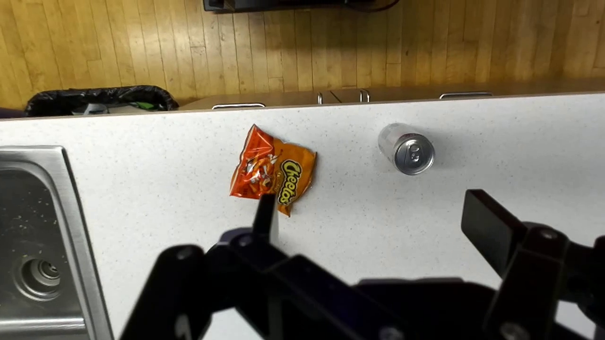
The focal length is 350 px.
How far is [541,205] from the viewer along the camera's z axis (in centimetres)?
59.3

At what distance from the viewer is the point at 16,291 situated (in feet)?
2.462

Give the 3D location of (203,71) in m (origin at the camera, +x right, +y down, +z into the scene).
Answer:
(-0.408, -0.400, 1.391)

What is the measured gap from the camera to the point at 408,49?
136.0 cm

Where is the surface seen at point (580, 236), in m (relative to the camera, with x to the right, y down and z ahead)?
(0.482, 0.115, 0.607)

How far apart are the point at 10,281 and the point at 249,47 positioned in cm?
103.8

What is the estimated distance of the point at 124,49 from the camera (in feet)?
4.468

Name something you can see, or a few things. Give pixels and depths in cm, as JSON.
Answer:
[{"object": "can", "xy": [407, 150], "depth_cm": 45.8}]

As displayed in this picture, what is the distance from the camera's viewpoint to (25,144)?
1.793 feet

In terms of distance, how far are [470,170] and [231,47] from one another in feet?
3.549

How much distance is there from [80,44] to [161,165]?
44.60 inches

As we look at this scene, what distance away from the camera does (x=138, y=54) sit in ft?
4.487

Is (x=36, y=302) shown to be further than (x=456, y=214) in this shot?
Yes

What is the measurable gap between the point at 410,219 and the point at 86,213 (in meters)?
0.545

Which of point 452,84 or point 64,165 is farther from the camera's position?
point 452,84

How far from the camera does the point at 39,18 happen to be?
1324mm

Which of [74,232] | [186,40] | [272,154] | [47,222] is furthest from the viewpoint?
[186,40]

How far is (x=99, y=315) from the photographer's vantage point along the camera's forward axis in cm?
63.2
